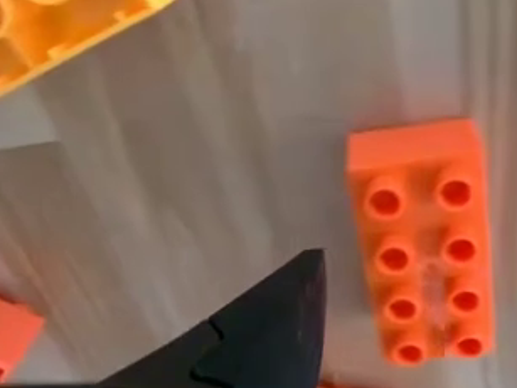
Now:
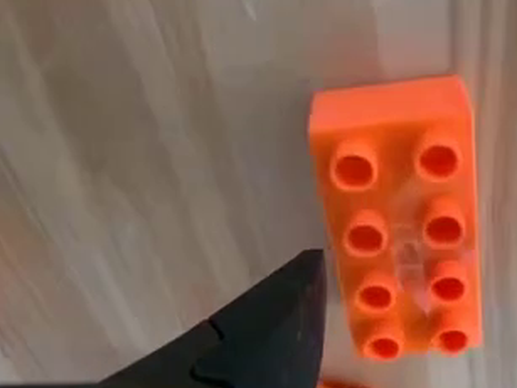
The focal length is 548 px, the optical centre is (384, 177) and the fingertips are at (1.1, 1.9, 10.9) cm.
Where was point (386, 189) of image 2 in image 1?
[412, 217]
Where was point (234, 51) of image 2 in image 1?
[281, 101]
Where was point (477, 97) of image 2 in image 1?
[487, 136]
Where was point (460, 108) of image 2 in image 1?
[473, 147]
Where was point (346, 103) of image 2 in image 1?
[376, 144]
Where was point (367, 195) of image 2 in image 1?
[396, 223]
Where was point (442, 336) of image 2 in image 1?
[460, 343]
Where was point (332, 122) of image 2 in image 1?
[366, 161]
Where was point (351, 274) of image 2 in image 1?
[381, 290]
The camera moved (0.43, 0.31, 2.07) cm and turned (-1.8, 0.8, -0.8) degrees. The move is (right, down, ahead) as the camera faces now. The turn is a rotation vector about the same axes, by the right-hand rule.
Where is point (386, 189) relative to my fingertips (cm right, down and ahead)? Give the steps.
Same point in image 1: (412, 217)
Lens distortion: small
With the camera's turn undone = (412, 217) rotated by (1.8, -0.8, 0.8) degrees = (404, 200)
Parallax in x = 404 - 386 = 18 px
Pixels from centre = 404 - 384 = 20 px
Depth = (focal length * move right - pixels from centre * move ahead) / parallax = (548 * 0.43 - 20 * 2.07) / 18 = (235.64 - 41.4) / 18 = 194.24 / 18 = 10.8 cm
Right of the camera = (x - centre x) * depth / focal length = (386 - 384) * 10.8 / 548 = 0.0 cm
Down from the camera = (y - centre y) * depth / focal length = (189 - 177) * 10.8 / 548 = 0.2 cm
Offset = (right, down, depth) - fingertips = (0.0, 0.2, 10.8) - (1.1, 1.9, 10.9) = (-1.1, -1.7, -0.1) cm
Would closing now pinch that exact spot? maybe
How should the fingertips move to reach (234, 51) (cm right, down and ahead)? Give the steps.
Same point in image 1: (281, 101)
Lens distortion: small
With the camera's turn undone = (281, 101) rotated by (1.8, -0.8, 0.8) degrees = (274, 82)
Parallax in x = 274 - 234 = 40 px
Pixels from centre = 274 - 384 = -110 px
Depth = (focal length * move right - pixels from centre * move ahead) / parallax = (548 * 0.43 - (-110) * 2.07) / 40 = (235.64 - (-227.7)) / 40 = 463.34 / 40 = 11.6 cm
Right of the camera = (x - centre x) * depth / focal length = (234 - 384) * 11.6 / 548 = -3.2 cm
Down from the camera = (y - centre y) * depth / focal length = (51 - 177) * 11.6 / 548 = -2.7 cm
Offset = (right, down, depth) - fingertips = (-3.2, -2.7, 11.6) - (1.1, 1.9, 10.9) = (-4.3, -4.6, 0.7) cm
Would closing now pinch that exact spot? no
